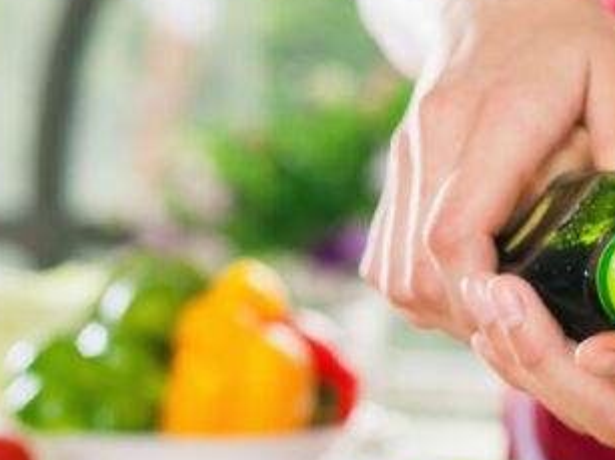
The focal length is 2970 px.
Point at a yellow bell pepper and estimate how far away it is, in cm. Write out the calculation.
Location: (239, 361)
Edges: (229, 433), (253, 263)
Size in pixels = √((253 - 229)² + (433 - 263)²) = 172 px
Actual size ≈ 11.0 cm
Distance from the camera = focal length × actual size / size in pixels = 2970 × 11.0 / 172 = 189.9 cm
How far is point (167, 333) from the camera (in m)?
1.927
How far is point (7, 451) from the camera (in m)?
1.765
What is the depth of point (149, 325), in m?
1.915
